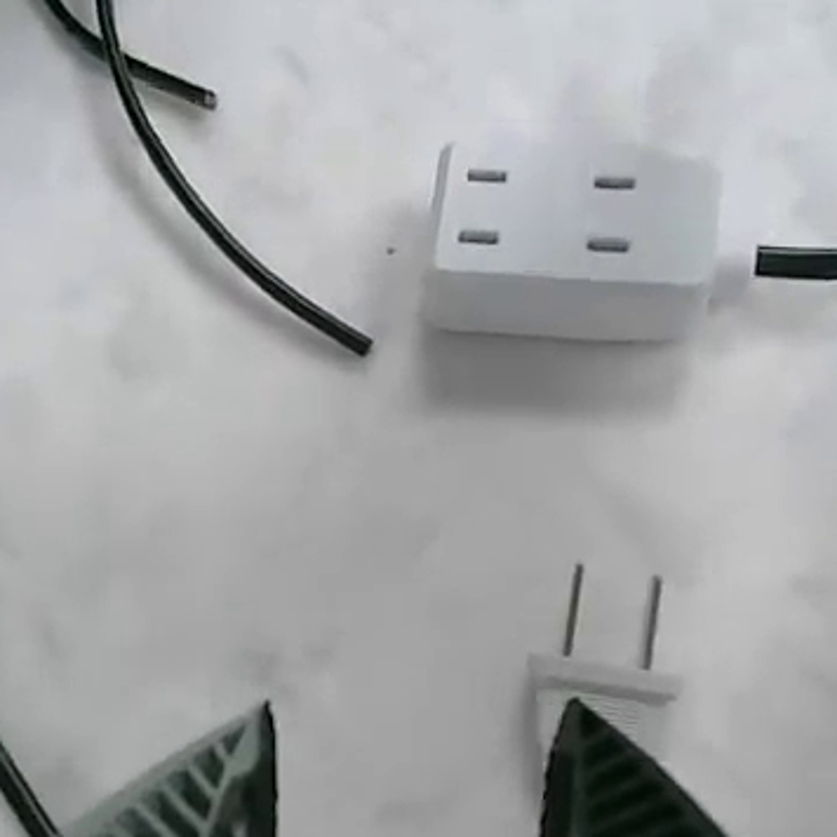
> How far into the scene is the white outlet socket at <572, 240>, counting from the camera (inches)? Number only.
7.0
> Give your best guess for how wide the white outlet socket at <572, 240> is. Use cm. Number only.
3.1
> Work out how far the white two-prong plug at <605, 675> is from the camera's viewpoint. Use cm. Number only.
17.4
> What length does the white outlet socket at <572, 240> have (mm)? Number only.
47
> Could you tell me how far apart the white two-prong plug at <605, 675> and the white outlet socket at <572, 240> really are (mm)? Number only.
72
